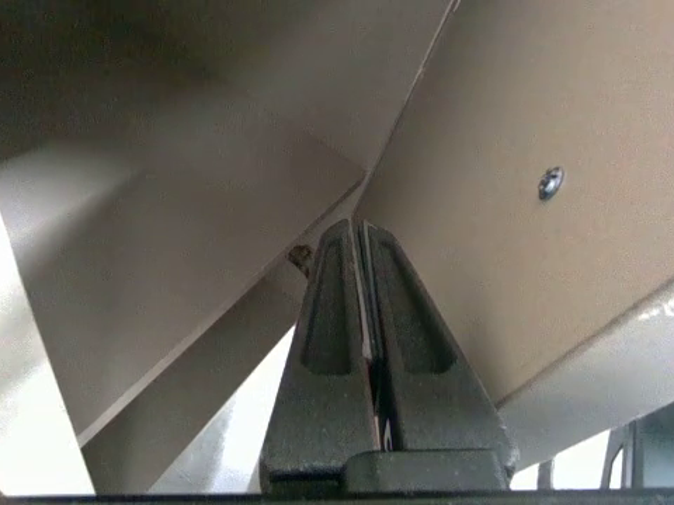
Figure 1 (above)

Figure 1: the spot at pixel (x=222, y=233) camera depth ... 39 centimetres.
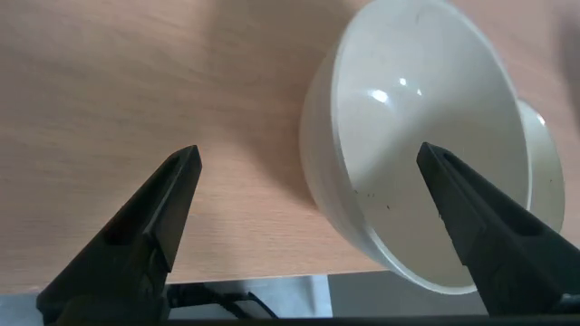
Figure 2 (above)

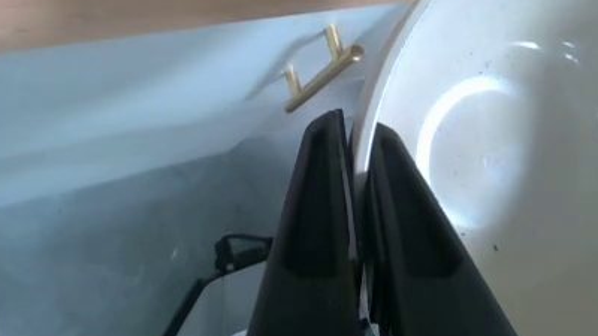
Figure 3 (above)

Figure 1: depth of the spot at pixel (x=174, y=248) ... 36 centimetres.
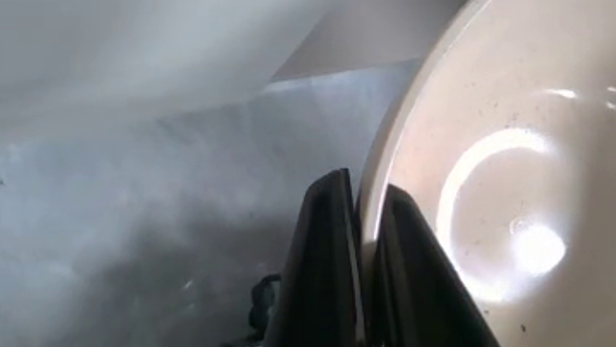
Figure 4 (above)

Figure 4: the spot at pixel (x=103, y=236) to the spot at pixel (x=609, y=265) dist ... 60 centimetres.
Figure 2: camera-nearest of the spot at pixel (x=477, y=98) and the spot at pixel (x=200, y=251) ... The spot at pixel (x=200, y=251).
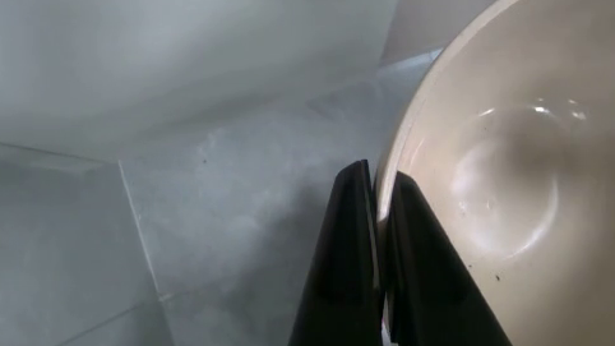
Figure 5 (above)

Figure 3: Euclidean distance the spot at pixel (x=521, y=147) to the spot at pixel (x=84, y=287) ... 84 centimetres.
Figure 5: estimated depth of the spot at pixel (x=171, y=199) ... 68 centimetres.
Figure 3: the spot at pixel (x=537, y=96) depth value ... 16 centimetres.
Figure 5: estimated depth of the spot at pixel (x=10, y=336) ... 40 centimetres.
